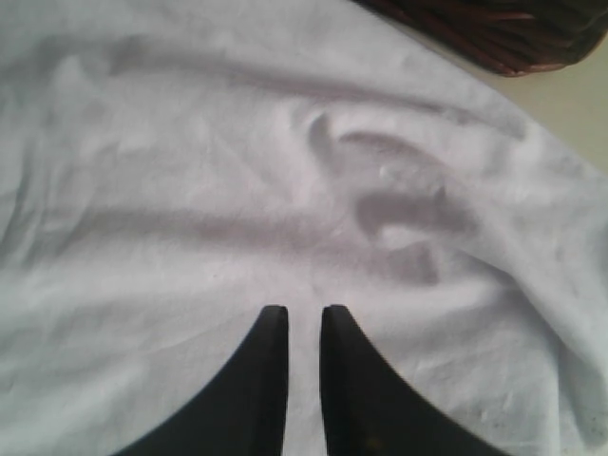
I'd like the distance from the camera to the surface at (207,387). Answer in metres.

About 0.080 metres.

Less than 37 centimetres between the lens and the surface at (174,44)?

Yep.

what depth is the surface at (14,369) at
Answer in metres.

Around 0.213 metres.

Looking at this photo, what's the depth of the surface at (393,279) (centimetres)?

The depth is 21.9 centimetres.

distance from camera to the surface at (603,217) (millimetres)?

It's 223 millimetres away.

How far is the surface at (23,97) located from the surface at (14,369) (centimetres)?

Approximately 12.6 centimetres.

